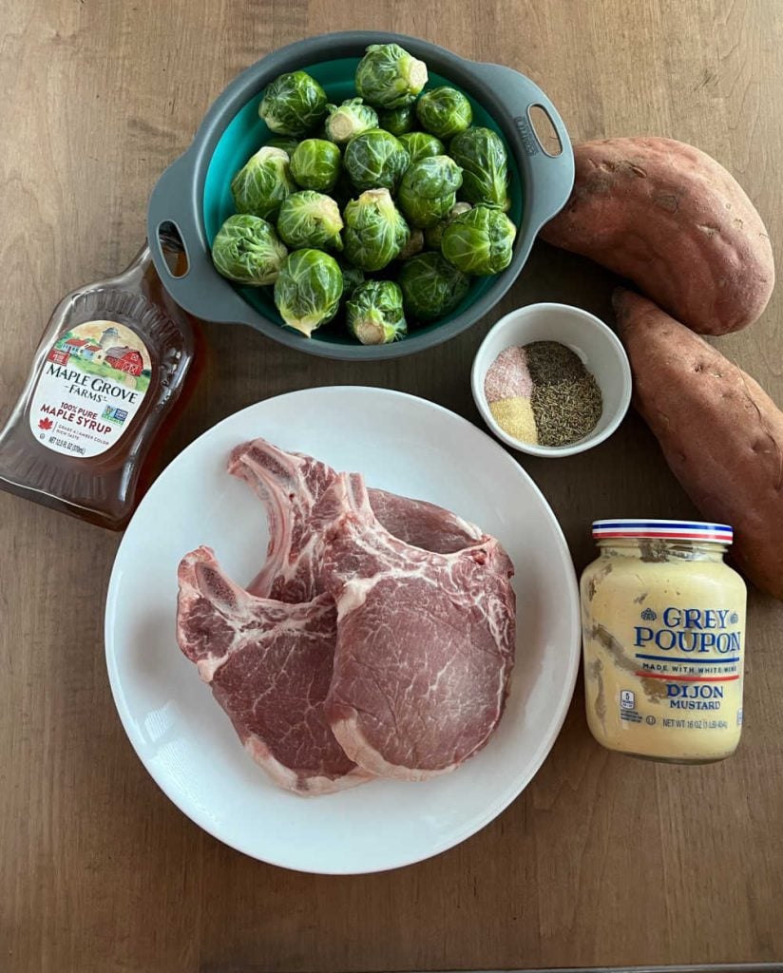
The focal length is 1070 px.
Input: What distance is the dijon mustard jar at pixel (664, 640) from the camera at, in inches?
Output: Estimated at 21.6 inches.
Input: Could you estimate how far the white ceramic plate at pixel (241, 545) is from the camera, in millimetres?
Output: The depth is 615 millimetres.
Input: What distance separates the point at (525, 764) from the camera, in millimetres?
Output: 584 millimetres.
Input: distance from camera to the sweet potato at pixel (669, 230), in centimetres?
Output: Its depth is about 59.3 centimetres.
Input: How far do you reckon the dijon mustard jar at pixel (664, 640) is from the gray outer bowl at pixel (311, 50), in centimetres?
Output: approx 35.7 centimetres
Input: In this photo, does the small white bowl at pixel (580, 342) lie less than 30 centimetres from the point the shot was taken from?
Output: No.
